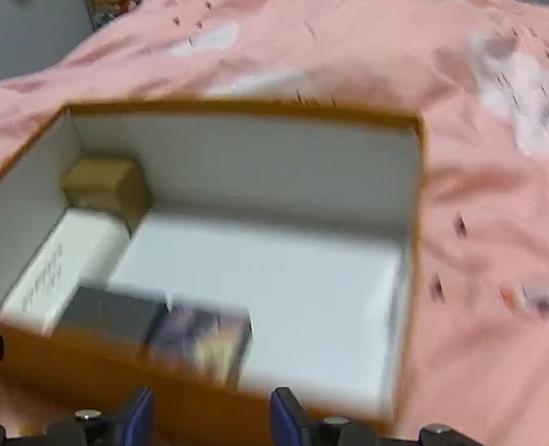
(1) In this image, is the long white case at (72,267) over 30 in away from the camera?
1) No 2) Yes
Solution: 1)
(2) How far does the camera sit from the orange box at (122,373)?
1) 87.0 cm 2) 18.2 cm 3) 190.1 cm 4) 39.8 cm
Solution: 2)
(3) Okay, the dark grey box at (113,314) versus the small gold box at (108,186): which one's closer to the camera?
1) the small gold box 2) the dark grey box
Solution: 2)
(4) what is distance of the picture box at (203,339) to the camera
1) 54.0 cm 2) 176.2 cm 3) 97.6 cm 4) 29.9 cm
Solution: 4)
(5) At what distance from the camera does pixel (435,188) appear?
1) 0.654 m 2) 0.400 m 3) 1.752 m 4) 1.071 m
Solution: 2)
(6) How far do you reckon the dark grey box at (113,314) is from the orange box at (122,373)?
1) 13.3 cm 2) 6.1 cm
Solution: 1)
